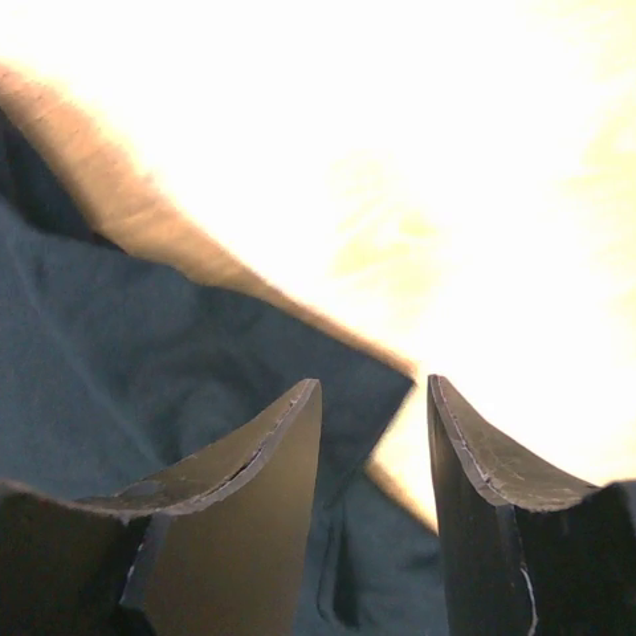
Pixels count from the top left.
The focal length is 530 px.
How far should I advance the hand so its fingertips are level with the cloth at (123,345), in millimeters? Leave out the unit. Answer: 54
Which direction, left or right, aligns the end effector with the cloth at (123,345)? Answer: left
